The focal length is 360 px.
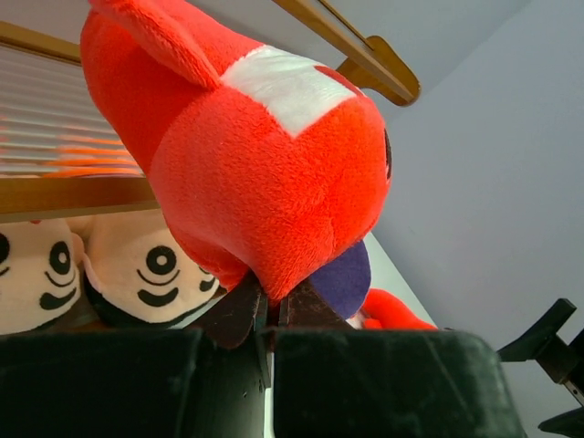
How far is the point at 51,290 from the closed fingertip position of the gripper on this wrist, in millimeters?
157

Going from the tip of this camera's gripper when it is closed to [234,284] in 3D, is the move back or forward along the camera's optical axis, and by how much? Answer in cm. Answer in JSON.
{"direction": "back", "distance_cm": 2.4}

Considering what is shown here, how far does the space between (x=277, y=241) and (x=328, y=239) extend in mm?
17

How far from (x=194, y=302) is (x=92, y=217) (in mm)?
101

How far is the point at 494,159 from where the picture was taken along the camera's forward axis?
807mm

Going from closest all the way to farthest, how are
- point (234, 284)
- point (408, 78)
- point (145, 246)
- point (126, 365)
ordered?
point (126, 365) → point (234, 284) → point (145, 246) → point (408, 78)

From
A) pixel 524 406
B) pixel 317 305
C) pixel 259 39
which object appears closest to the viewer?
pixel 317 305

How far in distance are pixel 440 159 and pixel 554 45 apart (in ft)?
1.015

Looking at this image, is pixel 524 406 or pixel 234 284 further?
pixel 524 406

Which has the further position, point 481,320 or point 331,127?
point 481,320

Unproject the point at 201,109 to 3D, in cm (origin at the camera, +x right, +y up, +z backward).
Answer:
(-3.0, 3.7, -11.5)

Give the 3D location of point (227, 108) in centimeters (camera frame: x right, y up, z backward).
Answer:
(-2.1, 3.6, -11.0)

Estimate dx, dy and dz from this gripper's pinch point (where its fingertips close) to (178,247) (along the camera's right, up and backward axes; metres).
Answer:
(-0.084, -0.002, -0.125)

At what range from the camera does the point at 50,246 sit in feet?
0.706

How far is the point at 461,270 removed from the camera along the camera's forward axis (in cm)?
86.5

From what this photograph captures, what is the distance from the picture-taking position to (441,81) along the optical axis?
847mm

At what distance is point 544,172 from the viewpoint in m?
0.760

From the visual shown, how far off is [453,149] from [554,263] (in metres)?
0.333

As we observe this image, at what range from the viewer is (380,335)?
3.4 cm

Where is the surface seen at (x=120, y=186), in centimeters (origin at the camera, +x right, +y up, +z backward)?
(-10.0, 2.2, -20.5)

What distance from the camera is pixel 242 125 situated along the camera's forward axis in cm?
10.5

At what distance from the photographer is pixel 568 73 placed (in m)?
0.720

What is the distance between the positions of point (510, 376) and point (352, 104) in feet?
3.132

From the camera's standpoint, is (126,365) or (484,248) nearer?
(126,365)

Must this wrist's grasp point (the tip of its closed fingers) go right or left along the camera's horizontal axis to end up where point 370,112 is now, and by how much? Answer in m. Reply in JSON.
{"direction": "right", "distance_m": 0.030}

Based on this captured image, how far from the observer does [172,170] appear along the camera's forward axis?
117mm

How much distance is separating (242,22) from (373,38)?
7.16 inches
